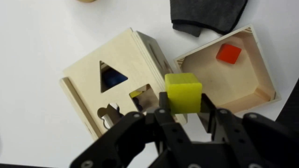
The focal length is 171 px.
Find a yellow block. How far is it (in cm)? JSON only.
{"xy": [184, 96], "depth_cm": 15.6}
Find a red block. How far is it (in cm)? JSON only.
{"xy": [229, 53], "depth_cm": 29.9}
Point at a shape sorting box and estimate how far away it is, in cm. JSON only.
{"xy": [124, 51], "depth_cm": 23.7}
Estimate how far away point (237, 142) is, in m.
0.087
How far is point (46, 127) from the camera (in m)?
0.461
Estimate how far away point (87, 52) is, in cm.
39.2
